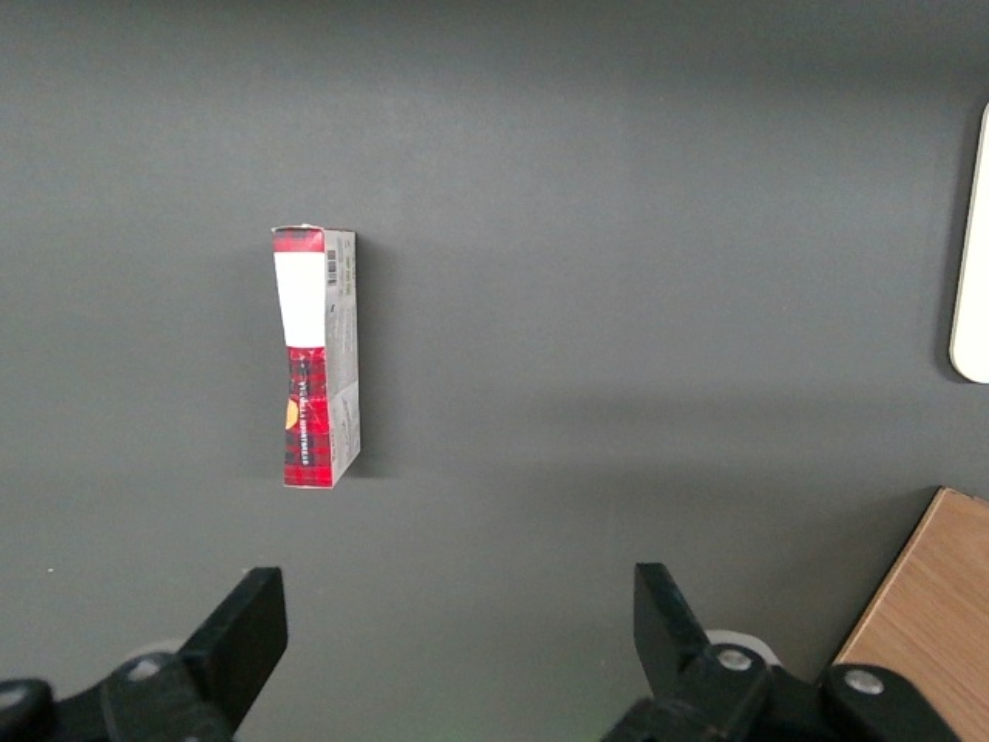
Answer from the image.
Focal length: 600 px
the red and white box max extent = 20.6 cm
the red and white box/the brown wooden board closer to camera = the red and white box
